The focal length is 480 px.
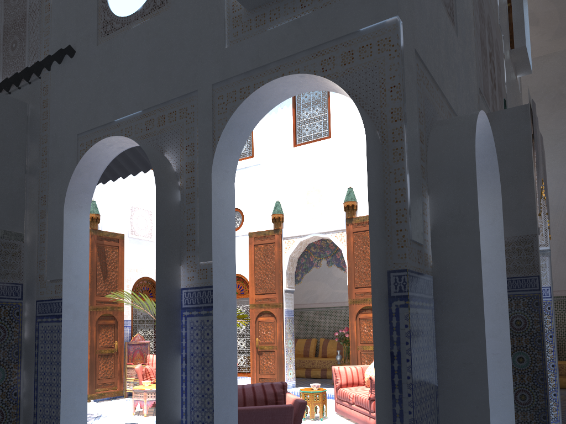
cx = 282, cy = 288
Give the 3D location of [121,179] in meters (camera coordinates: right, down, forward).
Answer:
(-2.57, -1.75, 7.73)

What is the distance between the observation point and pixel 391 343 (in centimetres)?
163

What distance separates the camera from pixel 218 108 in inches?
83.0

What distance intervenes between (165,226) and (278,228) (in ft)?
17.4

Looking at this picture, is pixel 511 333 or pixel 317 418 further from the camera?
pixel 317 418

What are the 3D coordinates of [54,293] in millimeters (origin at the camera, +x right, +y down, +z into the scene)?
(-1258, 28, 2665)

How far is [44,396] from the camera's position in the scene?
2657 mm

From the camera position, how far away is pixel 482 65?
328 centimetres

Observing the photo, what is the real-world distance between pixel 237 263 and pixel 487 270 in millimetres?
5742

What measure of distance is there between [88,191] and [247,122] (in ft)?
3.43

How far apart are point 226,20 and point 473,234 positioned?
1394 millimetres

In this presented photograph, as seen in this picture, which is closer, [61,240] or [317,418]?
[61,240]

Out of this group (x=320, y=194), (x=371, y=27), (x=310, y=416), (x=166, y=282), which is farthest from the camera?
(x=320, y=194)

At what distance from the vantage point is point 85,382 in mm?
2455

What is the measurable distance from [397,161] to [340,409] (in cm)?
424

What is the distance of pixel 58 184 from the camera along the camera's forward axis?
2695mm

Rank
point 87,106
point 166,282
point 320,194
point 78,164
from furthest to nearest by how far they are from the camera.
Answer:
1. point 320,194
2. point 87,106
3. point 78,164
4. point 166,282

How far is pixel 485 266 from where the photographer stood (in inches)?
93.9

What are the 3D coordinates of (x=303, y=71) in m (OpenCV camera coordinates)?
(0.08, -0.84, 1.88)

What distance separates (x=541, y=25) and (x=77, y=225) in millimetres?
7407

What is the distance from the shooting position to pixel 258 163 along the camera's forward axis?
773cm

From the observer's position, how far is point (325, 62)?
6.01 feet

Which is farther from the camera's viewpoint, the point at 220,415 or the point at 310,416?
the point at 310,416
